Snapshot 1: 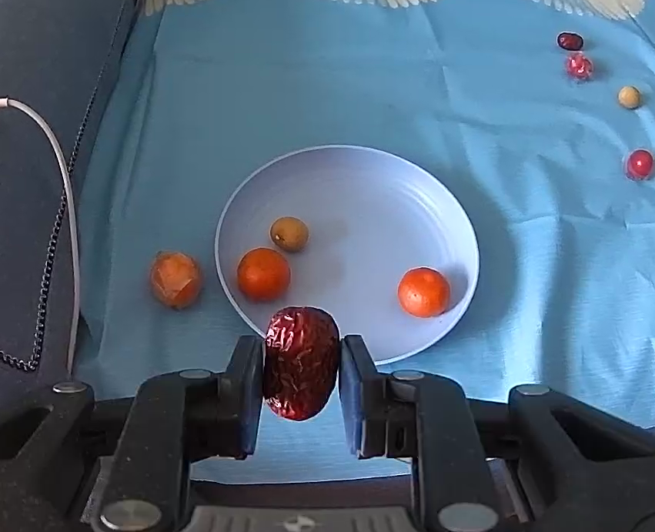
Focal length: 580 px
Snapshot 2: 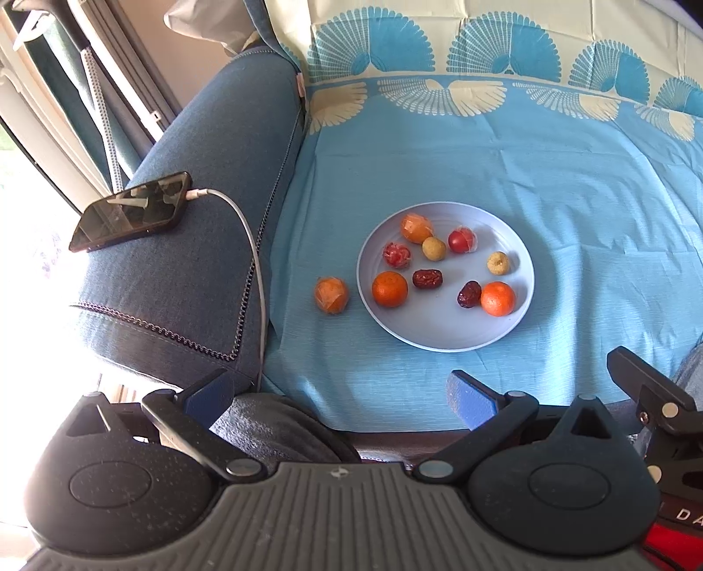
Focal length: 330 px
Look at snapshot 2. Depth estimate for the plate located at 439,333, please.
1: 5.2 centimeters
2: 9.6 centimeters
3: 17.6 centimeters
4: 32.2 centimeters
4
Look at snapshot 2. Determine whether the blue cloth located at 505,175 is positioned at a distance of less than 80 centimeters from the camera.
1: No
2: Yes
2
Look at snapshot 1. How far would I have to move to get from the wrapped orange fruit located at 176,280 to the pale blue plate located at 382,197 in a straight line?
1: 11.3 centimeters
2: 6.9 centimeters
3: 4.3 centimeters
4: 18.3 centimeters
4
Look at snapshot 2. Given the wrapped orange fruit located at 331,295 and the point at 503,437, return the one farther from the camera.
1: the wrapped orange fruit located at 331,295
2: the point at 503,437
1
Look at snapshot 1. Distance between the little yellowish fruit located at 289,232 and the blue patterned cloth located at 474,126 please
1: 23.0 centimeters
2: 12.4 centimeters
1
